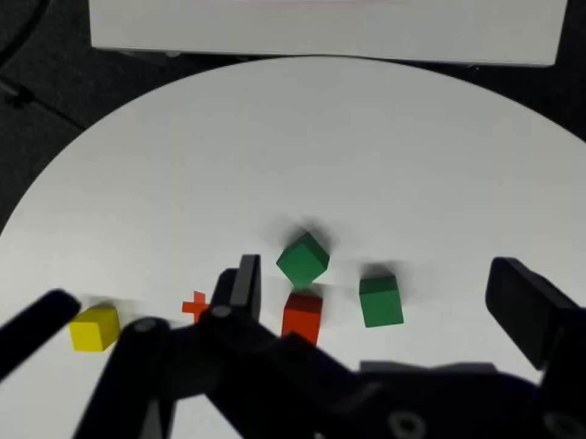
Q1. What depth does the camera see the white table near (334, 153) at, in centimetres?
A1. 55.3 cm.

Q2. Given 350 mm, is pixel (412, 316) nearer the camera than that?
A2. Nope.

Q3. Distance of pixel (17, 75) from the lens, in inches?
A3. 55.5 in.

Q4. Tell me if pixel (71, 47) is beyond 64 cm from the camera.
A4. Yep.

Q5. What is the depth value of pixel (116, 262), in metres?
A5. 0.647 m.

